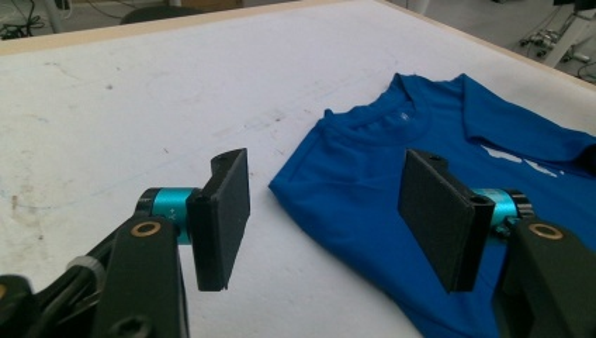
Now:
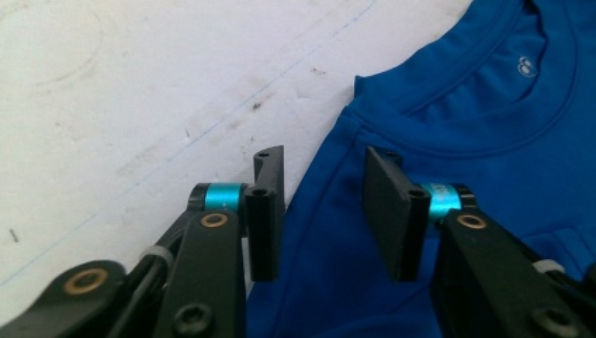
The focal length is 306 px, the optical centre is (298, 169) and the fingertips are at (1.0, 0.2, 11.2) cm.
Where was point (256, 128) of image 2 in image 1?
[277, 127]
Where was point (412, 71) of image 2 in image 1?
[352, 114]
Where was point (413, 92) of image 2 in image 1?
[353, 120]
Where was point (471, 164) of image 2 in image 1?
[377, 147]
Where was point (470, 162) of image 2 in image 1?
[377, 147]
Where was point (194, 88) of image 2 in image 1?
[248, 110]
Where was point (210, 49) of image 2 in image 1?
[255, 97]
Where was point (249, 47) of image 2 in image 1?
[274, 99]
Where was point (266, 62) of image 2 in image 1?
[282, 105]
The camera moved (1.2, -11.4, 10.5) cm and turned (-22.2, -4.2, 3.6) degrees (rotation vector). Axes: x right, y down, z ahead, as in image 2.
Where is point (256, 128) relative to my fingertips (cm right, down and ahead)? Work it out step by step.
Same point in image 1: (277, 127)
Lens distortion: small
Corrected for the turn = (277, 127) rotated by (22.2, 4.2, -3.6) degrees = (291, -6)
Parallax in y = -6 - 128 = -134 px
Pixels from centre = -6 - 169 = -175 px
Depth = (focal length × move down - pixels from centre × move ahead) / parallax = (306 × (-11.4) - (-175) × 10.5) / (-134) = (-3488.4 - (-1837.5)) / (-134) = -1650.9 / (-134) = 12.3 cm
Right of the camera = (x - centre x) × depth / focal length = (256 - 298) × 12.3 / 306 = -1.7 cm
Down from the camera = (y - centre y) × depth / focal length = (128 - 169) × 12.3 / 306 = -1.6 cm
Offset = (right, down, depth) - fingertips = (-1.7, -1.6, 12.3) - (1.0, 0.2, 11.2) = (-2.7, -1.8, 1.1) cm
Between the fingers? no
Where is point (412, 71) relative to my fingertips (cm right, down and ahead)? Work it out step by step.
Same point in image 1: (352, 114)
Lens distortion: small
Corrected for the turn = (352, 114) rotated by (22.2, 4.2, -3.6) degrees = (379, -33)
Parallax in y = -33 - 71 = -104 px
Pixels from centre = -33 - 169 = -202 px
Depth = (focal length × move down - pixels from centre × move ahead) / parallax = (306 × (-11.4) - (-202) × 10.5) / (-104) = (-3488.4 - (-2121)) / (-104) = -1367.4 / (-104) = 13.1 cm
Right of the camera = (x - centre x) × depth / focal length = (412 - 298) × 13.1 / 306 = 4.9 cm
Down from the camera = (y - centre y) × depth / focal length = (71 - 169) × 13.1 / 306 = -4.2 cm
Offset = (right, down, depth) - fingertips = (4.9, -4.2, 13.1) - (1.0, 0.2, 11.2) = (3.9, -4.4, 1.9) cm
Between the fingers? no
